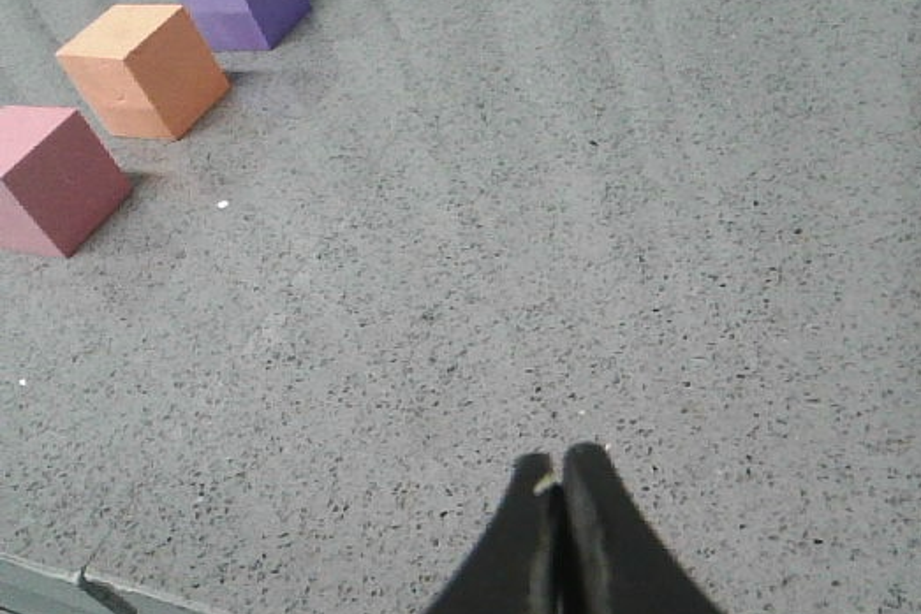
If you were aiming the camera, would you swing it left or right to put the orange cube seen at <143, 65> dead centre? Left
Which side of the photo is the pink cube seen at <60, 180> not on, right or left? Right
